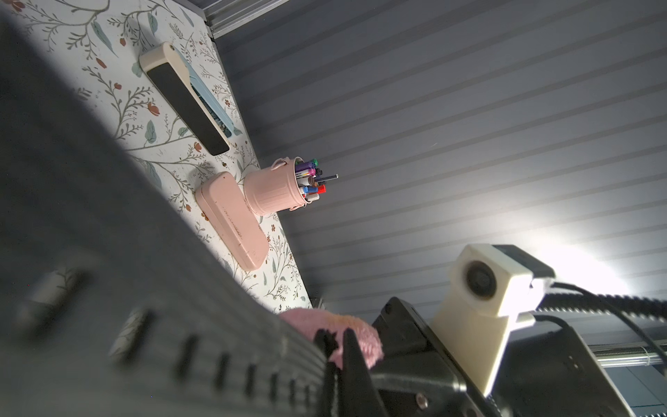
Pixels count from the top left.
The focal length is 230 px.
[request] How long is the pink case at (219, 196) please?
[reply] roughly 16.3 cm
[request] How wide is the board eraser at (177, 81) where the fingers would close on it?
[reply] roughly 5.9 cm
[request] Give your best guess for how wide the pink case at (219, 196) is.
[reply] roughly 6.5 cm
